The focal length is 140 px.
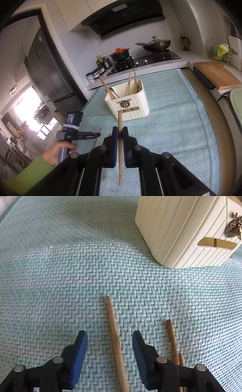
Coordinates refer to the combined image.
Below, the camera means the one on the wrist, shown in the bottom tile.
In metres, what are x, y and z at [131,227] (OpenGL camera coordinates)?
(0.019, 0.115, -0.215)

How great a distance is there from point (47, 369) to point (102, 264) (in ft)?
0.459

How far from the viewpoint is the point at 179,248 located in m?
0.145

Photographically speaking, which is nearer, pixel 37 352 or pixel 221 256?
pixel 37 352

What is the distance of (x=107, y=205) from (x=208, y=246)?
0.213 metres

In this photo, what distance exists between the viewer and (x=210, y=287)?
183 millimetres

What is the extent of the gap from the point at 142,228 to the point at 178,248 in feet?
0.251

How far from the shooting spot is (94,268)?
0.169 meters

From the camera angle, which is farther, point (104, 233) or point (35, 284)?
point (104, 233)

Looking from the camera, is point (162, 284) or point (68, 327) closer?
point (68, 327)

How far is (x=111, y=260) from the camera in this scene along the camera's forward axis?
176 millimetres

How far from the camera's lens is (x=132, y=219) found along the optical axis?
22.8cm

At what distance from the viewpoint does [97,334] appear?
5.34 inches

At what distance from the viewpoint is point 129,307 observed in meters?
0.153

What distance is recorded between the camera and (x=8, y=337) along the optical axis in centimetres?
11.7

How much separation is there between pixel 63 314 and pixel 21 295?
6.9 cm

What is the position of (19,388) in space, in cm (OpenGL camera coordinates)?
(-5.3, -5.0, -4.3)
